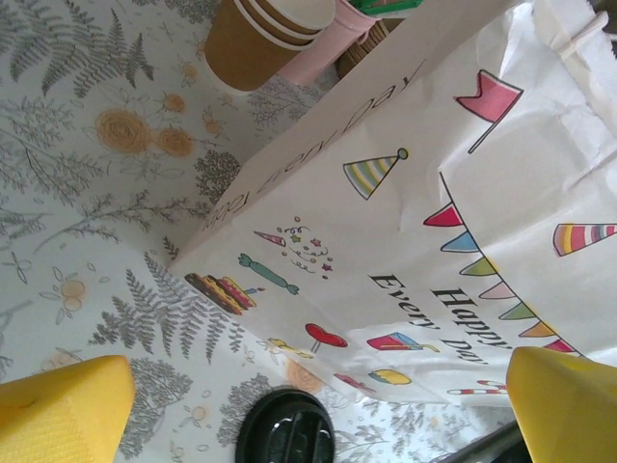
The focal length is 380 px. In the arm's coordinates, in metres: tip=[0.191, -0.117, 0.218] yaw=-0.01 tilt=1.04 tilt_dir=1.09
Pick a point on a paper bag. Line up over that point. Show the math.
Paper bag: pixel (540, 116)
Spot straight below the gripper: (126, 392)
Gap right in the picture ≈ 0.044 m
Gap up in the picture ≈ 0.068 m
Picture right, in the arm's axes = (cos(yaw), sin(yaw)) = (cos(-0.01), sin(-0.01)) = (1.000, -0.010)
Picture up, in the arm's axes = (-sin(yaw), cos(yaw)) = (0.010, 1.000)
Move = gap right × picture right + gap up × picture up = 0.044 × (1.000, -0.010) + 0.068 × (0.010, 1.000) = (0.045, 0.068) m
Goal = tip + move = (0.191, -0.117) + (0.045, 0.068) = (0.236, -0.049) m
Length of the move = √(0.045² + 0.068²) = 0.082 m
Lined up to begin with (within 0.02 m)? 0.082 ≥ 0.02, so no
